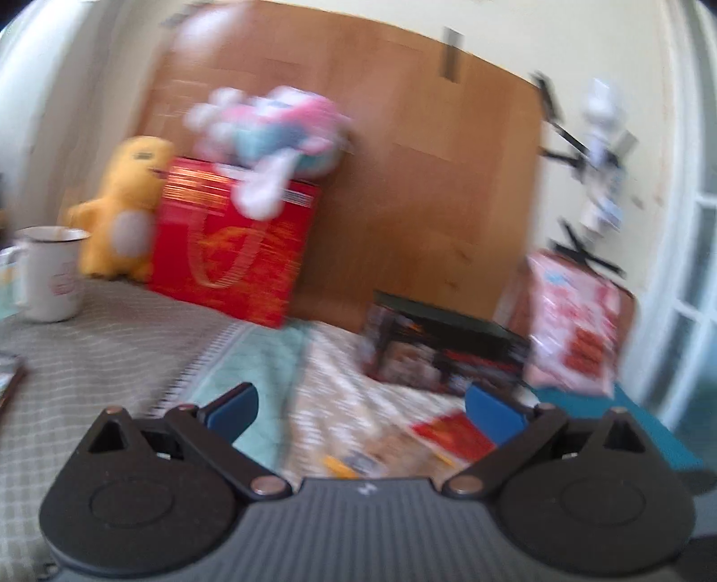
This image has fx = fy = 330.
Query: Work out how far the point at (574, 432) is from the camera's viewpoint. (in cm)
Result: Roughly 7.8cm.
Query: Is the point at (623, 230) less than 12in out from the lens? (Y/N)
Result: N.
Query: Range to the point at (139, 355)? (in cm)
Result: Roughly 23.4cm.
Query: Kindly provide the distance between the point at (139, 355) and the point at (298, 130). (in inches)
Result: Roughly 11.7in.
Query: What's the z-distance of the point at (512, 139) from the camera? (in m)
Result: Roughly 0.489m.
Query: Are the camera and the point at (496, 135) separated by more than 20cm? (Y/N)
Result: Y.
